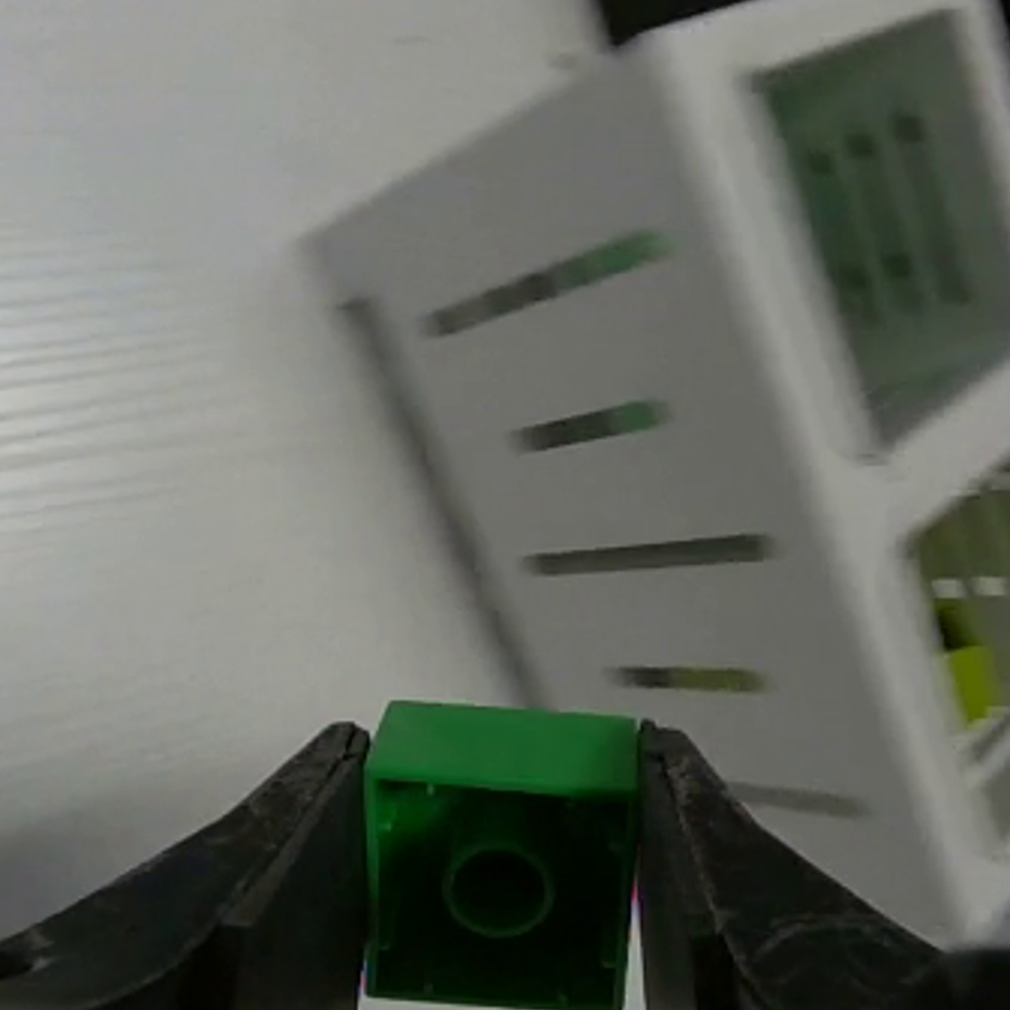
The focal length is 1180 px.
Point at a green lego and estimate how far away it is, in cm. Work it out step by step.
Pixel: (500, 813)
Opposite edges: (487, 1002), (507, 711)
Size in the image = √((507 − 487)² + (1002 − 711)²) = 292 px
Real size ≈ 3.5 cm
Distance from the camera = focal length × real size / size in the image = 1180 × 3.5 / 292 = 14.1 cm
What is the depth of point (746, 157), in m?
0.207
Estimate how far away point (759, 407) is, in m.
0.218
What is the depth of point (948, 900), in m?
0.245
